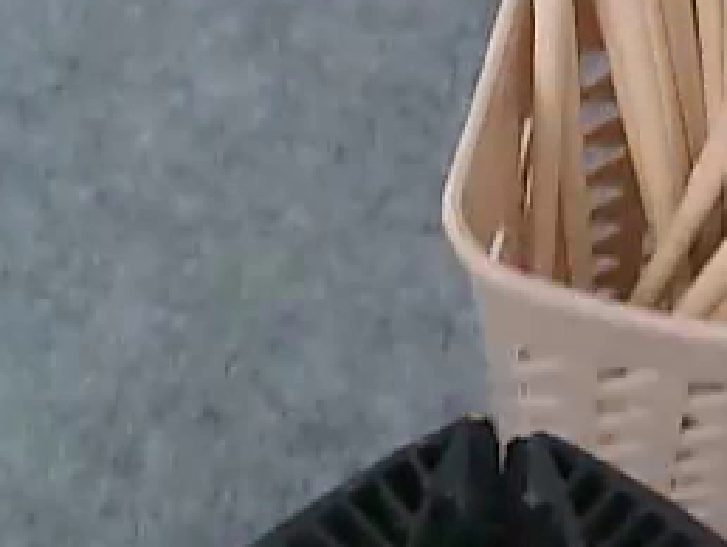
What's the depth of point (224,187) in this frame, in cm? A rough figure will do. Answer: Roughly 40 cm.
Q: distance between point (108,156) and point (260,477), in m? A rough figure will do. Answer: I get 0.12 m.
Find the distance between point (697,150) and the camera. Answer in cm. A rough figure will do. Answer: The depth is 22 cm.
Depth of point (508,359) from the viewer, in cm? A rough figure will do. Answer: Around 22 cm.
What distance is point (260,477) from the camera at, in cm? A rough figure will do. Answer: Looks like 35 cm.
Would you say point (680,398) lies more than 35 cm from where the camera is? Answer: no
